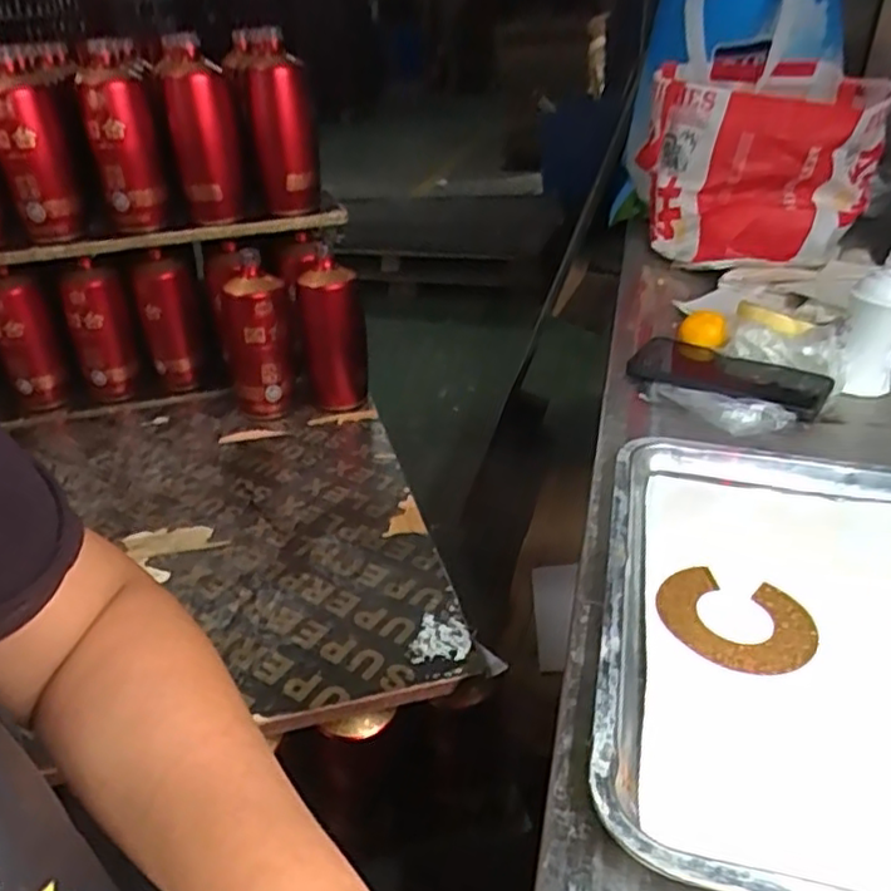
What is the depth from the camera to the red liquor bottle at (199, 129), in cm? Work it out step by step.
Edges: (180, 32), (224, 223)
Real size parallel to the image plane ~ 24.6 cm
Apparent size = sqrt((224 - 180)**2 + (223 - 32)**2) = 196 px
Focal length ~ 750 px
Distance from the camera = focal length * real size / apparent size = 750 * 24.6 / 196 = 94.1 cm
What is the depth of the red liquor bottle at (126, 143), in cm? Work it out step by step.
Edges: (109, 76), (147, 232)
Real size parallel to the image plane ~ 19.7 cm
Apparent size = sqrt((147 - 109)**2 + (232 - 76)**2) = 161 px
Distance from the camera = focal length * real size / apparent size = 750 * 19.7 / 161 = 91.8 cm
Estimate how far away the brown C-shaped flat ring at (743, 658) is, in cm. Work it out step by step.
Edges: (655, 602), (819, 645)
Real size parallel to the image plane ~ 9.5 cm
Apparent size = sqrt((819 - 655)**2 + (645 - 602)**2) = 170 px
Distance from the camera = focal length * real size / apparent size = 750 * 9.5 / 170 = 41.9 cm
